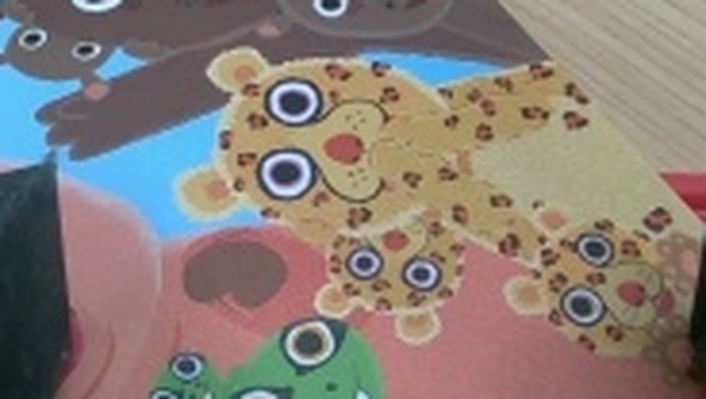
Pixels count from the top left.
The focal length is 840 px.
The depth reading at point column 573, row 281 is 0.109 m.
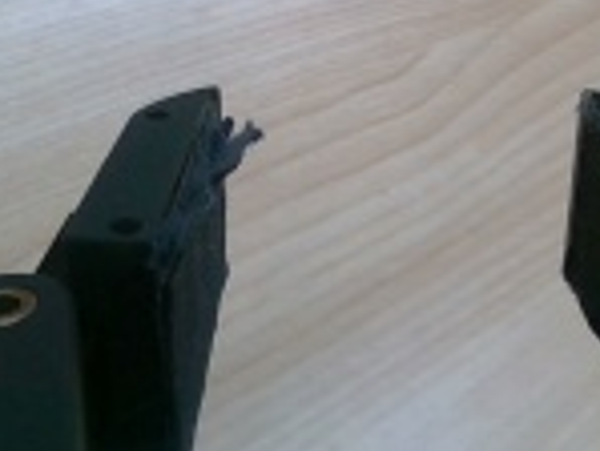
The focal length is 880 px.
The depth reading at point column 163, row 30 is 0.207 m.
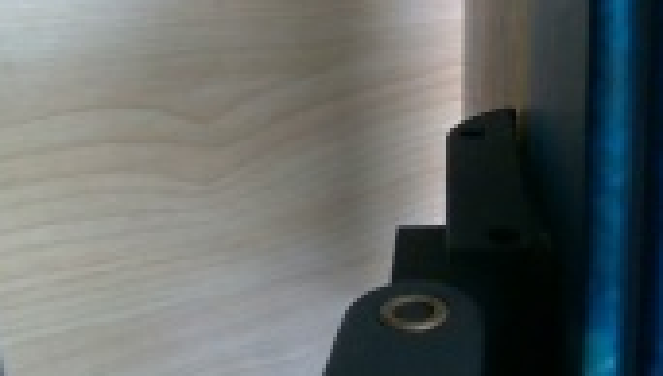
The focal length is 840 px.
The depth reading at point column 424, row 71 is 0.386 m.
